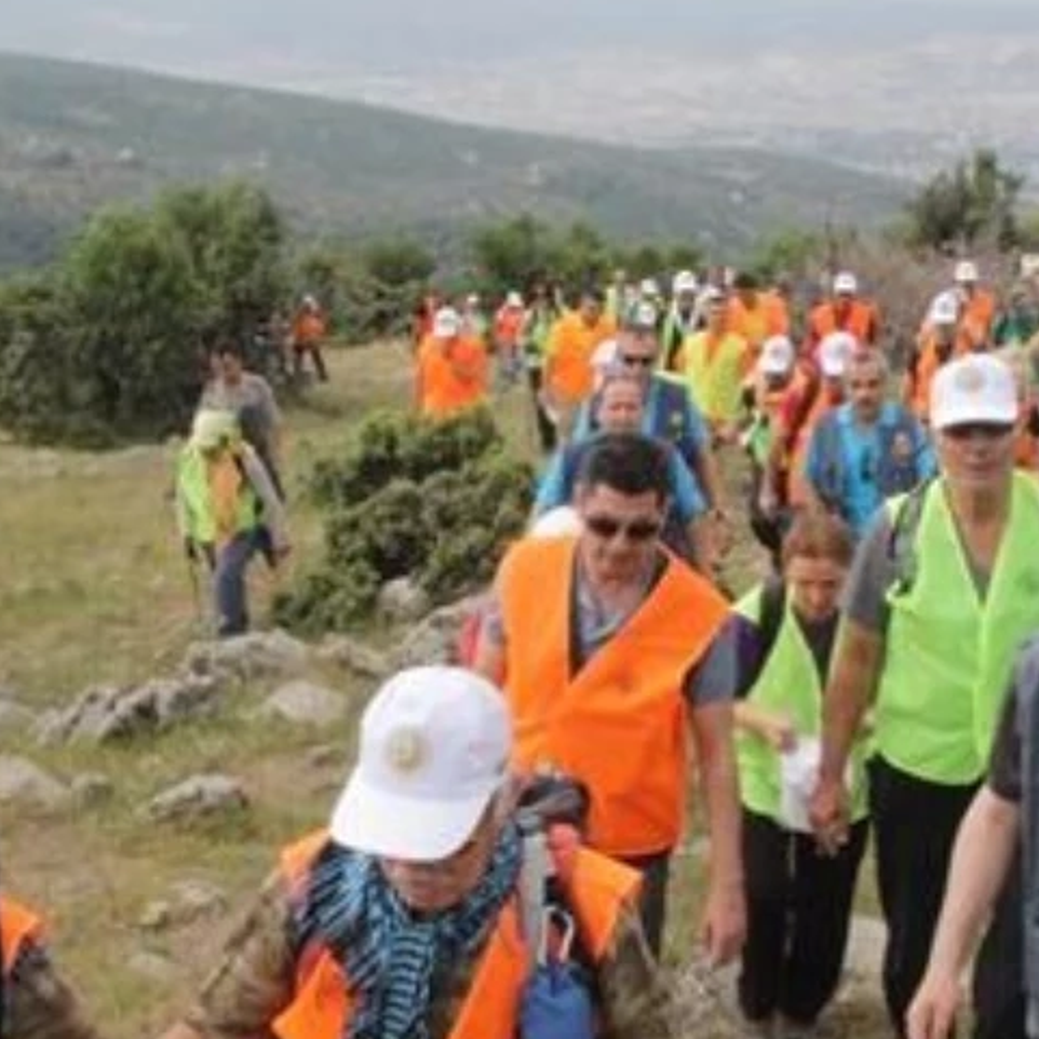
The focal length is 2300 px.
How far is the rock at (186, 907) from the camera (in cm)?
878.1
